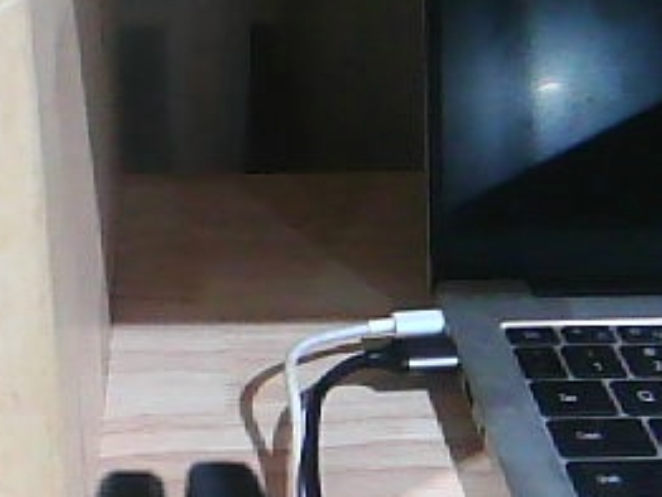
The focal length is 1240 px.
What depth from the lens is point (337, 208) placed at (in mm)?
541

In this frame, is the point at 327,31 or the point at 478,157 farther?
the point at 327,31

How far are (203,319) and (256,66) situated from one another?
213 millimetres

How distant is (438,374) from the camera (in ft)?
1.401

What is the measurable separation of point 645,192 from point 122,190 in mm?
222

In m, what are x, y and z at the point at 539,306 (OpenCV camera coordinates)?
(0.071, 0.020, 0.442)

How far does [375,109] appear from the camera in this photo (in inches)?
25.31

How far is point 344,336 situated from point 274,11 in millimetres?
249

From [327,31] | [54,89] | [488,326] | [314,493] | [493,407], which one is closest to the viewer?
[54,89]

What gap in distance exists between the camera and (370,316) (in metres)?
0.460

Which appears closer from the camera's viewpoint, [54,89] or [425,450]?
[54,89]

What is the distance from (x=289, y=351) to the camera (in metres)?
0.436

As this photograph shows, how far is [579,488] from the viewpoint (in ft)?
1.174

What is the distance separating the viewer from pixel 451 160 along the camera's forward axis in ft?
1.480

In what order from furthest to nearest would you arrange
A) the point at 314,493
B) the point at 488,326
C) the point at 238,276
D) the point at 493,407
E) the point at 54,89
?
the point at 238,276 → the point at 488,326 → the point at 493,407 → the point at 314,493 → the point at 54,89

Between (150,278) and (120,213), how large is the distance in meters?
0.046

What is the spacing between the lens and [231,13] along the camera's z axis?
618mm

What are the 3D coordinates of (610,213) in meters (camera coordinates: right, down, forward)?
(0.098, -0.012, 0.459)

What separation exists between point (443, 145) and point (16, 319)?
227 mm

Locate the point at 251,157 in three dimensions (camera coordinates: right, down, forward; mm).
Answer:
(-41, -47, 651)

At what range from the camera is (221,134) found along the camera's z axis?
64.4 cm

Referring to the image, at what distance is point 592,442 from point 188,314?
154 millimetres
